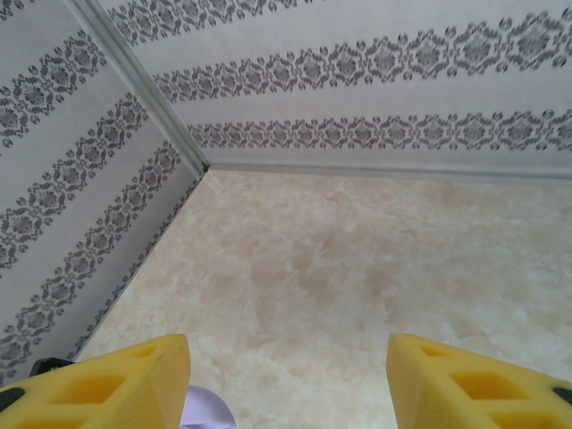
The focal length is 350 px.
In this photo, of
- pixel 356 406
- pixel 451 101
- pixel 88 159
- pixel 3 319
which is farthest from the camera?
pixel 88 159

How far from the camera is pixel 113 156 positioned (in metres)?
0.735

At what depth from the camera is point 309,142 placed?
710mm

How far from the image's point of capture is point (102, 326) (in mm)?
667

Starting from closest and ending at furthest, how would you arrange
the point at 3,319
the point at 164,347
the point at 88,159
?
1. the point at 164,347
2. the point at 3,319
3. the point at 88,159

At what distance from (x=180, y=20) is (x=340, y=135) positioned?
345 millimetres

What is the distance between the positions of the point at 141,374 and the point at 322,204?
602 mm

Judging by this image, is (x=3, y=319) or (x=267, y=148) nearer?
(x=3, y=319)

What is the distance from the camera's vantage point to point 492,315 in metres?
0.434

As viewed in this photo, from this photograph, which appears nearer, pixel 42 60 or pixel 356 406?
pixel 356 406

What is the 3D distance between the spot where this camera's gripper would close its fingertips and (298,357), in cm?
42.8

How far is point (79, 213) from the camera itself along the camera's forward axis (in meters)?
0.686

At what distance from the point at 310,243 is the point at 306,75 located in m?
0.284

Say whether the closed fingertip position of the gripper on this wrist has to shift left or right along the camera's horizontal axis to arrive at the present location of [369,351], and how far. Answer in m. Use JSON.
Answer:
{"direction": "right", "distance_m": 0.109}

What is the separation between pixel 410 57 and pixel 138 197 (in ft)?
2.032

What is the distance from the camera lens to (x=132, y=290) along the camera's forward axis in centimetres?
69.9

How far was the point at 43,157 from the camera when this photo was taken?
622 mm

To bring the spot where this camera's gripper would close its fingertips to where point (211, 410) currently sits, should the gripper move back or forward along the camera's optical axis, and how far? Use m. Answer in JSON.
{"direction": "forward", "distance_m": 0.050}

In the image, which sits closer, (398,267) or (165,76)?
(398,267)

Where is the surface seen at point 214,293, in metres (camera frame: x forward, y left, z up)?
(0.619, 0.127, -0.133)

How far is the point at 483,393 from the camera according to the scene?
0.236 feet

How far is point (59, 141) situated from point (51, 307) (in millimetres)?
312

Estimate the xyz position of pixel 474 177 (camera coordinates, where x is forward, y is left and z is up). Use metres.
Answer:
(0.576, -0.310, 0.067)

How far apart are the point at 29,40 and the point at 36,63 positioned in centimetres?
3.4

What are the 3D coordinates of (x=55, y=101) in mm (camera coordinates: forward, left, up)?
(628, 416, 211)

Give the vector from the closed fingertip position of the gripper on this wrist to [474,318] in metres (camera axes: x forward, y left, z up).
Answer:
(0.346, -0.236, -0.091)

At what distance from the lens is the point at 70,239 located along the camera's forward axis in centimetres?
67.7
